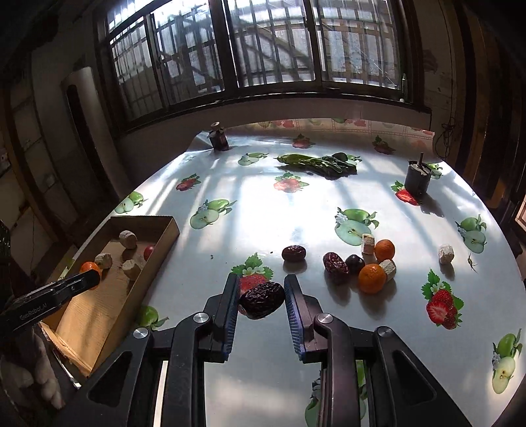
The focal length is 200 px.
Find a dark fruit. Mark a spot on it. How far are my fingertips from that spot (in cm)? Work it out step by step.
Where the fingertips would meet: at (261, 282), depth ≈ 12.9 cm
Dark fruit: at (295, 254), depth ≈ 25.6 cm
Forward = object depth − fingertip depth = 25.6 − 12.9 = 12.7 cm
Right of the fingertips ≈ 4.4 cm
Down from the fingertips ≈ -0.1 cm
Distance = √(forward² + right² + down²) = √(12.7² + 4.4² + (-0.1)²) = 13.4 cm
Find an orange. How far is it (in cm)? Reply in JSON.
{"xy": [371, 278], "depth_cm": 19.6}
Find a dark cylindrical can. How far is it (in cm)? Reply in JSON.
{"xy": [419, 172], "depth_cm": 30.0}
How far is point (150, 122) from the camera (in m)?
1.384
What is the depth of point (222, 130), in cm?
64.6
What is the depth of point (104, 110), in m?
1.262
